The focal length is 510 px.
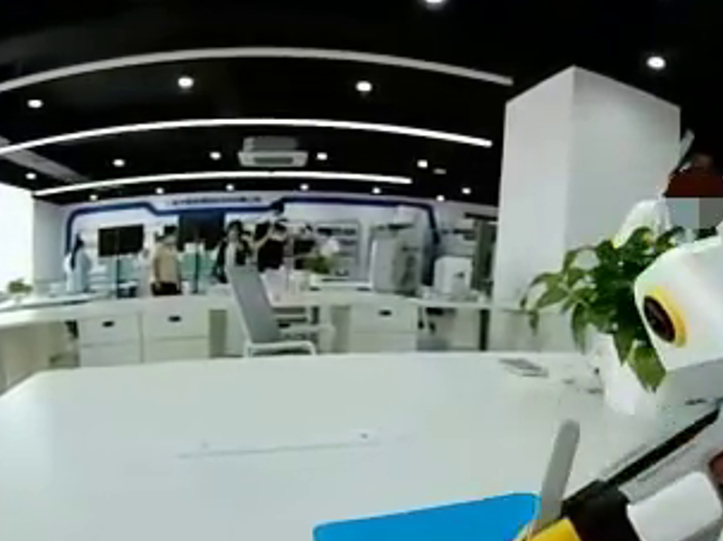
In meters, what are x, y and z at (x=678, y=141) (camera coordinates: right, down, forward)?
(2.224, -1.119, 3.134)

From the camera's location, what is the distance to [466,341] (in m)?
3.76

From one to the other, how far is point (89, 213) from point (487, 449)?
6.40 metres

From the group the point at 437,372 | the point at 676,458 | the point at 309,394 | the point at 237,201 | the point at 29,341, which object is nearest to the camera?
the point at 676,458

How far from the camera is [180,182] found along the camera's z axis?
5.68m

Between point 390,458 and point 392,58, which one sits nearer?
point 390,458

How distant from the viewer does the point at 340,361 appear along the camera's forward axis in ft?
3.58

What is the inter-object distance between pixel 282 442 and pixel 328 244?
15.640 feet

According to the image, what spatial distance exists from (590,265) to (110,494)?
0.73 m

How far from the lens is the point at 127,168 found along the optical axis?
5713mm

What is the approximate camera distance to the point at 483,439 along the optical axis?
596mm

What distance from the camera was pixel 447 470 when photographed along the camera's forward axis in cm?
49.6

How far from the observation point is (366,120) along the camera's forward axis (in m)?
5.05

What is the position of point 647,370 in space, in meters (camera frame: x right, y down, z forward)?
(0.411, 0.128, 0.632)

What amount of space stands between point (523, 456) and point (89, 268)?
595.3cm

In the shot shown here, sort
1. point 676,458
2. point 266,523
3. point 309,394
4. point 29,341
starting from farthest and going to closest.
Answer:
point 29,341, point 309,394, point 266,523, point 676,458

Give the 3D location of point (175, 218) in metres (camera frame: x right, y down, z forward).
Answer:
(-2.186, -0.722, 5.673)

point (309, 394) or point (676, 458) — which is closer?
point (676, 458)

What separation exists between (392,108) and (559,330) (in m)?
3.02

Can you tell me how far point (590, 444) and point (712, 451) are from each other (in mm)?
502

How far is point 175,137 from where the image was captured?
525.3 cm

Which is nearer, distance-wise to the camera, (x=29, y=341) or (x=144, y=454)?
(x=144, y=454)

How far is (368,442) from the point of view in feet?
1.93
